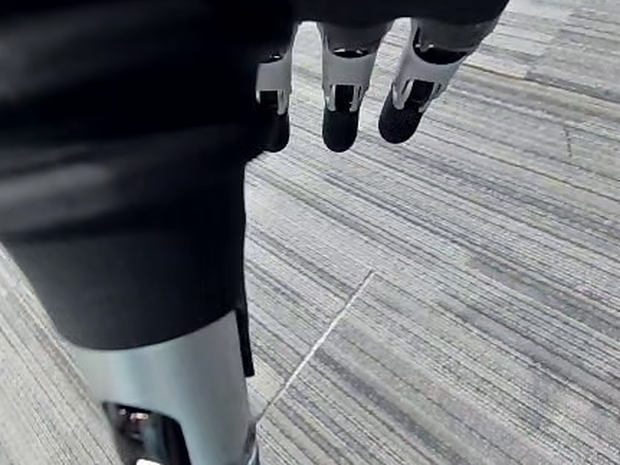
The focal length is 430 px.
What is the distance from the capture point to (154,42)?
47 mm

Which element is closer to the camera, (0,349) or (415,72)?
(415,72)

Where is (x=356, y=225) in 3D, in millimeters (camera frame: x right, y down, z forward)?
(57, -8, 560)

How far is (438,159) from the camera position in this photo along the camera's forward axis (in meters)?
0.57

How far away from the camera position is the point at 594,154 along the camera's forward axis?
0.52m

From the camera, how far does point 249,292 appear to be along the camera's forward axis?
0.56 meters

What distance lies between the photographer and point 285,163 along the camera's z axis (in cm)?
64.8

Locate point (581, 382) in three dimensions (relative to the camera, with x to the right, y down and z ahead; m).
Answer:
(0.244, 0.136, 0.410)

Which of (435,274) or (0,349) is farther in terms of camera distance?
(0,349)

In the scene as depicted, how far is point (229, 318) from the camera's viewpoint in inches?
2.46

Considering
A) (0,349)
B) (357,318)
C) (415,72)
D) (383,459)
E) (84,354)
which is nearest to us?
(84,354)

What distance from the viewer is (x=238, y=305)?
0.212 feet

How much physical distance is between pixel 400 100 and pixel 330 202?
41.9cm

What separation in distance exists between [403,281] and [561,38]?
1.300 feet

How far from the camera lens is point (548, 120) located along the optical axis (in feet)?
1.83

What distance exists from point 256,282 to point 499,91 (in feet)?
1.32

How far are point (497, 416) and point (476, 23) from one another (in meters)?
0.40

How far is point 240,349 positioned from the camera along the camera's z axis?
0.07 meters

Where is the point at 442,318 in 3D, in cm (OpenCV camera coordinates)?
(13.9, 9.2, 47.2)

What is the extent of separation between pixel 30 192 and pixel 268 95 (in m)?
0.11

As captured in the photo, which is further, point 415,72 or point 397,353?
point 397,353

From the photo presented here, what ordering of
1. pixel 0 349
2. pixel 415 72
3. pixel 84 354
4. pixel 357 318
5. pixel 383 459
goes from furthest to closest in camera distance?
pixel 0 349 → pixel 357 318 → pixel 383 459 → pixel 415 72 → pixel 84 354

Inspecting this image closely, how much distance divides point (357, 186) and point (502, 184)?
171mm
